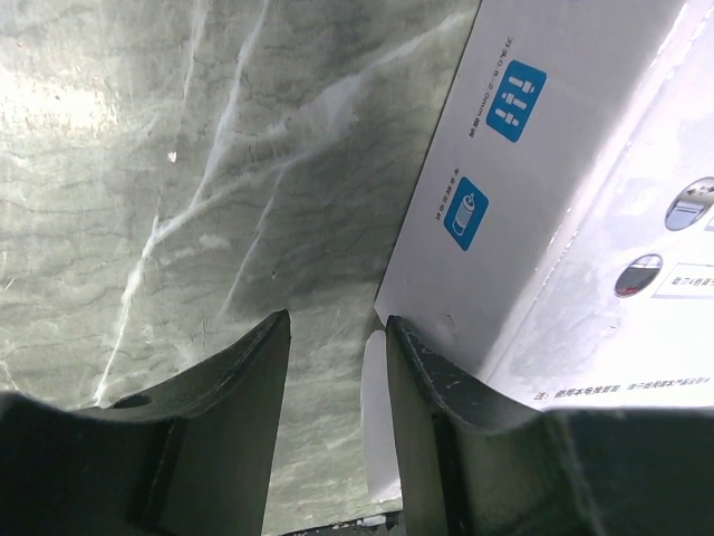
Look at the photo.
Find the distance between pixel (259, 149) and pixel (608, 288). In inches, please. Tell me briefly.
The distance is about 3.8 inches.

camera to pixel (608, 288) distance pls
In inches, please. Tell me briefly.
Its depth is about 4.0 inches.

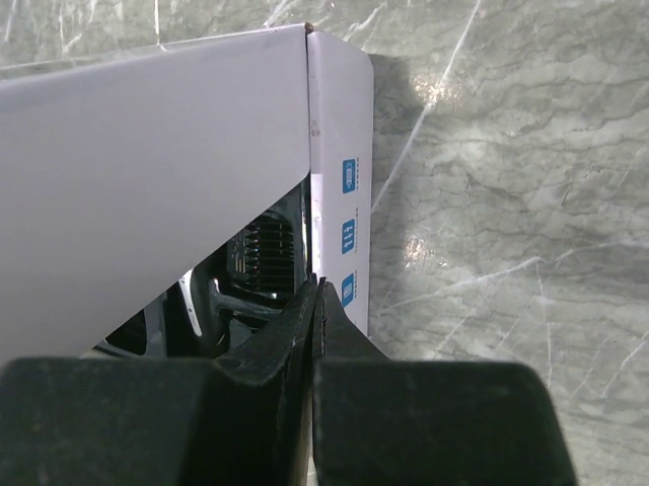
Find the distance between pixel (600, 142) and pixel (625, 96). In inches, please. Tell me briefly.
The distance is about 0.8 inches.

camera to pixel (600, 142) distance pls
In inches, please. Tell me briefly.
Its depth is about 6.7 inches.

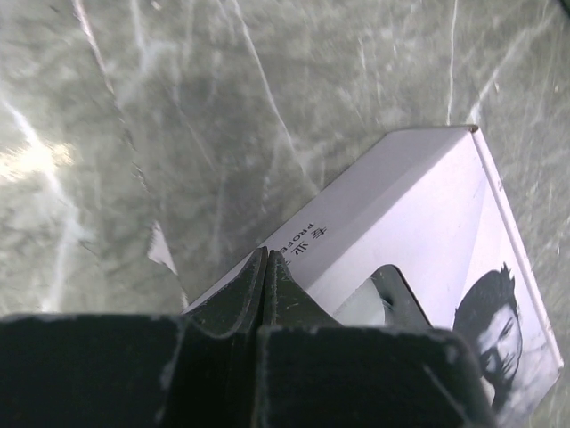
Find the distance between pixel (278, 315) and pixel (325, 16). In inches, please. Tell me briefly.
The distance is about 6.8 inches.

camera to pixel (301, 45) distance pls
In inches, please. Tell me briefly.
Its depth is about 7.3 inches.

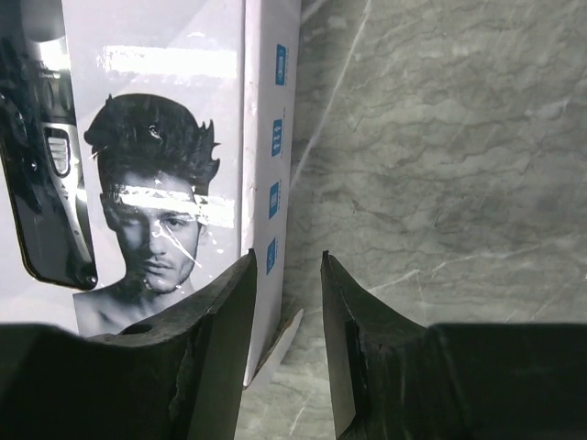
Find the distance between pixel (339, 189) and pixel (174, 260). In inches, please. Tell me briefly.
The distance is about 3.6 inches.

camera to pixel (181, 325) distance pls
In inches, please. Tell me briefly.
Its depth is about 3.0 inches.

